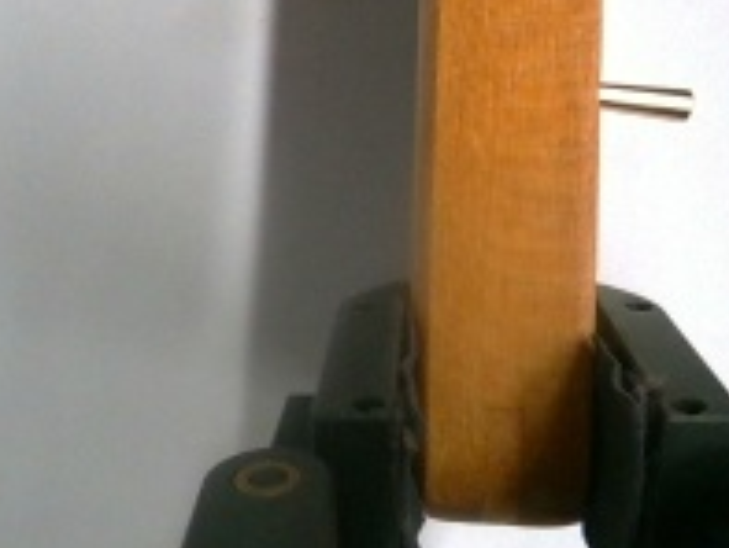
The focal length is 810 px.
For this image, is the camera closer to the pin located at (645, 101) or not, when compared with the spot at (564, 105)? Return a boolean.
False
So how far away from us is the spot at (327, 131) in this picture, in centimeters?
Around 19.0 cm.
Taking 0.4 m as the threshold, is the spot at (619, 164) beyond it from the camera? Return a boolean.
False
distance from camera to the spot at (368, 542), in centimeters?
Around 7.5 cm.
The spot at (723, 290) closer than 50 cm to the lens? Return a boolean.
True
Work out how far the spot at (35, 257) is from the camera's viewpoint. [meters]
Around 0.147 m.
